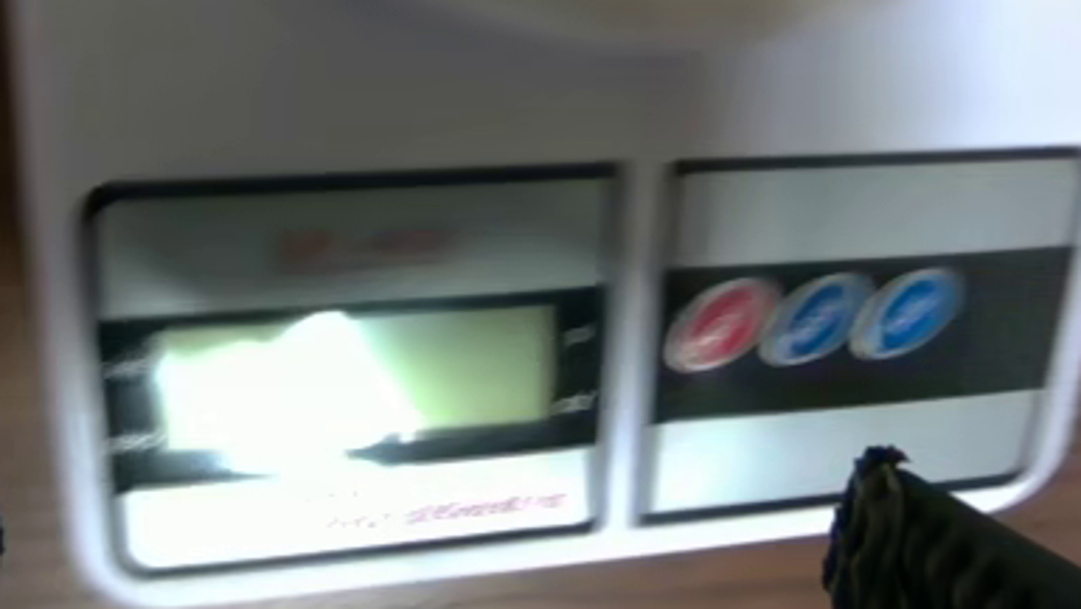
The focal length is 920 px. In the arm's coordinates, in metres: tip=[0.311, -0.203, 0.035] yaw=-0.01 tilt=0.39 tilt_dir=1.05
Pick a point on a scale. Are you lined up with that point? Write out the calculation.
Scale: pixel (506, 296)
Where the gripper would land: (378, 427)
Offset right in the picture ≈ 0.016 m
Offset up in the picture ≈ 0.017 m
Picture right, in the arm's axes = (cos(yaw), sin(yaw)) = (cos(-0.01), sin(-0.01)) = (1.000, -0.010)
Picture up, in the arm's axes = (-sin(yaw), cos(yaw)) = (0.010, 1.000)
Move = offset right × picture right + offset up × picture up = 0.016 × (1.000, -0.010) + 0.017 × (0.010, 1.000) = (0.016, 0.017) m
Goal = tip + move = (0.311, -0.203) + (0.016, 0.017) = (0.327, -0.186) m
Length of the move = √(0.016² + 0.017²) = 0.023 m
Lined up (within 0.02 m)? 0.023 ≥ 0.02, so no
